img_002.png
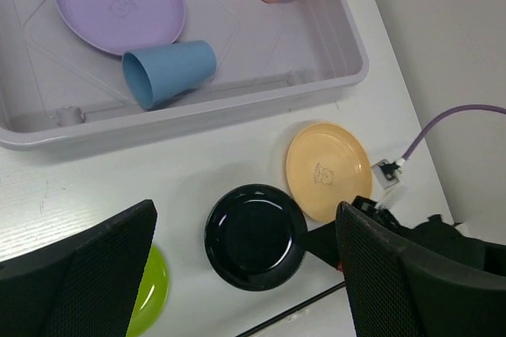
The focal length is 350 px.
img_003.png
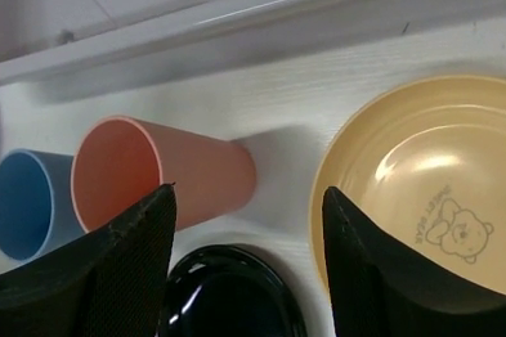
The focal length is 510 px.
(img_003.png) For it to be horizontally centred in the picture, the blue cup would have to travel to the right.
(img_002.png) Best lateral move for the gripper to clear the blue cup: right.
